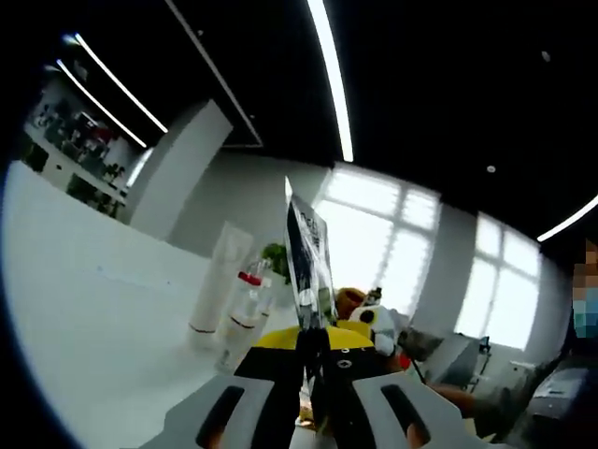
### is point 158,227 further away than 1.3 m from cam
yes

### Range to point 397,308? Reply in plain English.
Point 397,308 sits about 2.09 m away.

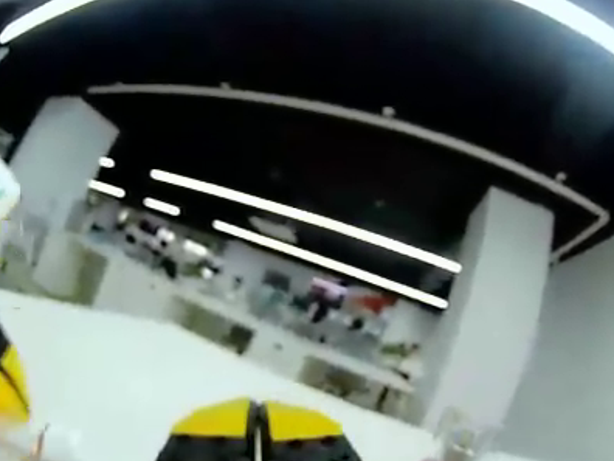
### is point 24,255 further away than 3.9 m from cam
no

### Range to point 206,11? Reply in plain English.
Point 206,11 sits about 2.19 m away.

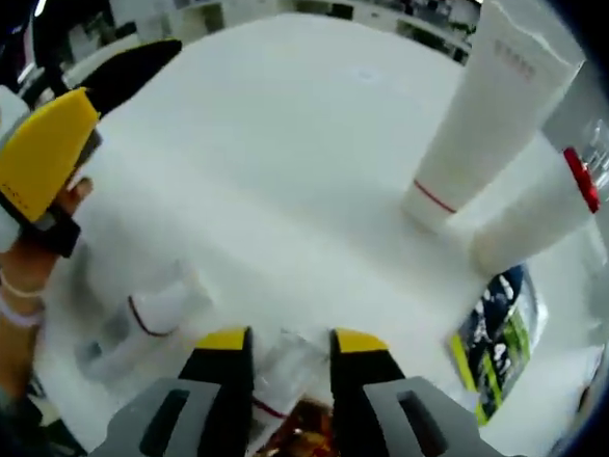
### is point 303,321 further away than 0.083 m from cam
yes

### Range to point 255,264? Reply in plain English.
Point 255,264 sits about 0.14 m away.

